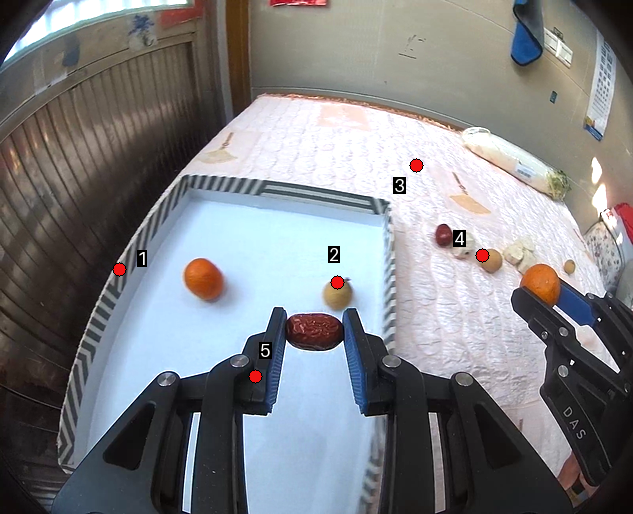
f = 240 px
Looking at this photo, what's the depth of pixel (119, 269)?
15.9 centimeters from the camera.

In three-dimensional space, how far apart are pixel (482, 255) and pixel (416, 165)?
Looks like 18.9 centimeters.

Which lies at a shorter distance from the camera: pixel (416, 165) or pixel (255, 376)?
Going with pixel (255, 376).

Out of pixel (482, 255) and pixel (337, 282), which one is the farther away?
Pixel (482, 255), I'd say.

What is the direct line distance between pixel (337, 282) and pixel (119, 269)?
About 18.5 centimeters apart.

